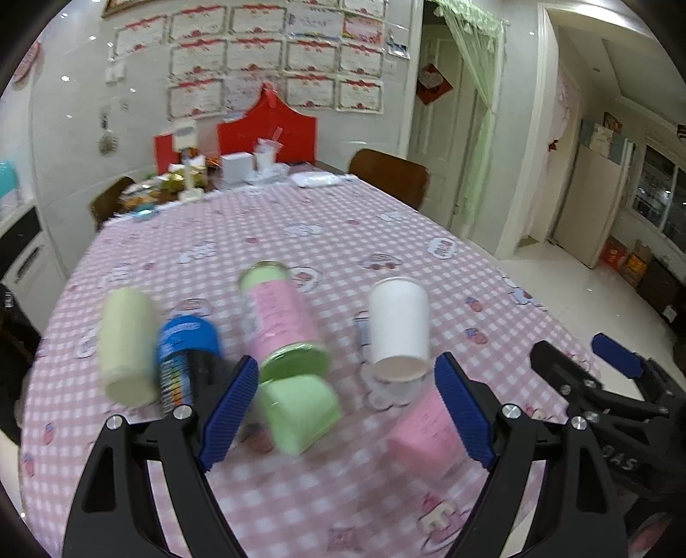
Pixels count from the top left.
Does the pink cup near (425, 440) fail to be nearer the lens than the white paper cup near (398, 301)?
No
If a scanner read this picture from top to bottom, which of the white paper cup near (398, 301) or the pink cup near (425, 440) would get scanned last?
The pink cup
